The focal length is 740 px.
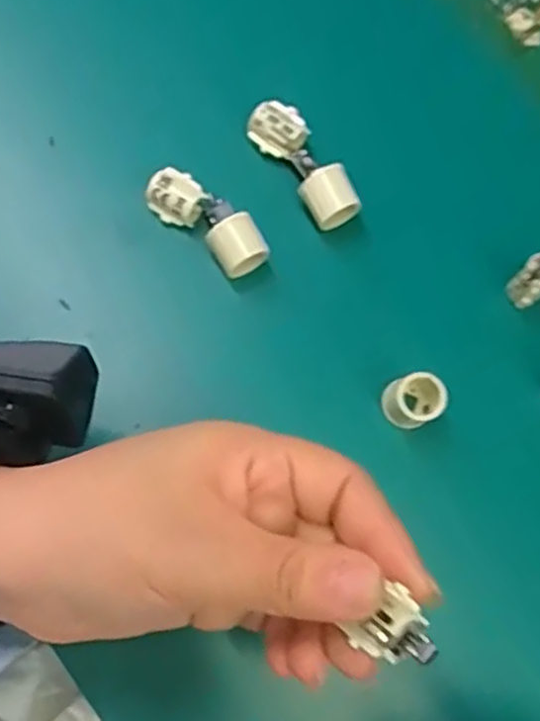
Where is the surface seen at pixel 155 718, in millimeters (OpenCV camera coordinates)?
(-64, 201, 385)

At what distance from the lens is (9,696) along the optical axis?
23.4cm

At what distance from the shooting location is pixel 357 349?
1.215 ft

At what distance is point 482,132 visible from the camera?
0.36 meters

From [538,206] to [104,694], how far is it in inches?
12.95

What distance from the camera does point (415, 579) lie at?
198 millimetres

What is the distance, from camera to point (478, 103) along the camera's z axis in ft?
1.18

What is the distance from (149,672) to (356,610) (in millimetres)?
253

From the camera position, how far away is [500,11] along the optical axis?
37.4 centimetres

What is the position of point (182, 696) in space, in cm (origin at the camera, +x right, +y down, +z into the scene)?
(-5.0, 19.1, 39.2)

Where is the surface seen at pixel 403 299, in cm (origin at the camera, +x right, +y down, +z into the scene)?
(5.9, -2.5, 35.8)

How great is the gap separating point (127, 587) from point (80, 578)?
0.043 ft

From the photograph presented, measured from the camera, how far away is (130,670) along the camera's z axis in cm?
39.4

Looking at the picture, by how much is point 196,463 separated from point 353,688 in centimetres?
24.4

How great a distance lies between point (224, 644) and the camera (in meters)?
0.41

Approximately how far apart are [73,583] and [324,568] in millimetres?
68

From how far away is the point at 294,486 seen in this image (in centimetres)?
21.6
